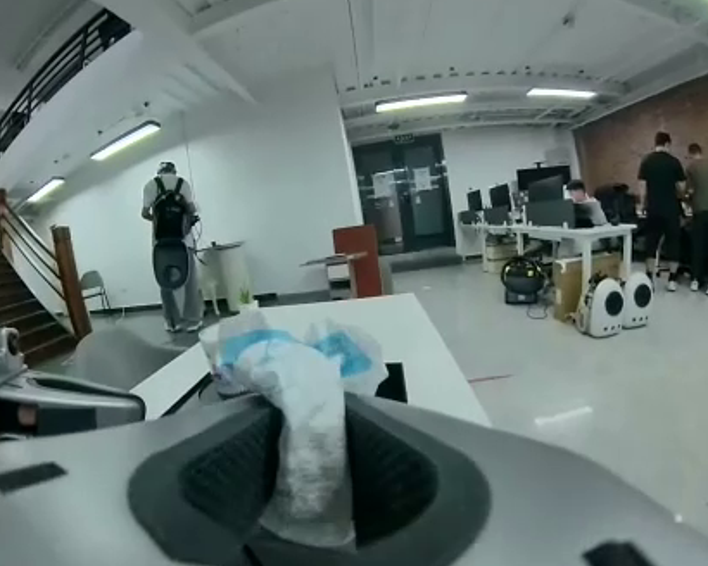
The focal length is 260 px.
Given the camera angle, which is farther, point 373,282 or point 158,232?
point 373,282

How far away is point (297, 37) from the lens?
191.1 centimetres

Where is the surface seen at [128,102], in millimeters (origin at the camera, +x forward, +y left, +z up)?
(1950, 2568, 2126)

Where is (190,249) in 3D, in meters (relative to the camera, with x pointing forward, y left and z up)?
(2.239, 1.600, 0.324)

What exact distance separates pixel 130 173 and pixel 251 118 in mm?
2129

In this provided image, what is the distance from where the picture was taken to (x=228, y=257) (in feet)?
8.71

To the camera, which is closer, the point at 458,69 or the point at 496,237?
the point at 458,69

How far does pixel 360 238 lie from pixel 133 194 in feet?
11.23

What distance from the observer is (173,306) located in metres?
2.30

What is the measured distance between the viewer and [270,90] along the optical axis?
261.4cm

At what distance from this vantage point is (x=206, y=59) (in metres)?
1.69

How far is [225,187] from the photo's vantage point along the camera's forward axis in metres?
2.90

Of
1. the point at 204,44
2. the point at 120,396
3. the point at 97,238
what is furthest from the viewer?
the point at 97,238

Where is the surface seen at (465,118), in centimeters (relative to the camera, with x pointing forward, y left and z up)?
(403.4, -205.2, 286.3)

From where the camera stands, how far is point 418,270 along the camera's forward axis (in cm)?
471.4

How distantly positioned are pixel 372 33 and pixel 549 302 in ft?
10.98

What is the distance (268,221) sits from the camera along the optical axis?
9.835 feet

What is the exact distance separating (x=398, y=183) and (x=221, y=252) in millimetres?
3219

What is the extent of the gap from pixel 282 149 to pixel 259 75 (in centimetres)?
95.6

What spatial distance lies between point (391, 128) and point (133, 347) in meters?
4.72

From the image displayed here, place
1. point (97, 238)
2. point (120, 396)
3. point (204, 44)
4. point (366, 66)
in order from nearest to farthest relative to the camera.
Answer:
point (120, 396), point (204, 44), point (366, 66), point (97, 238)

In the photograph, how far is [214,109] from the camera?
2.66 meters
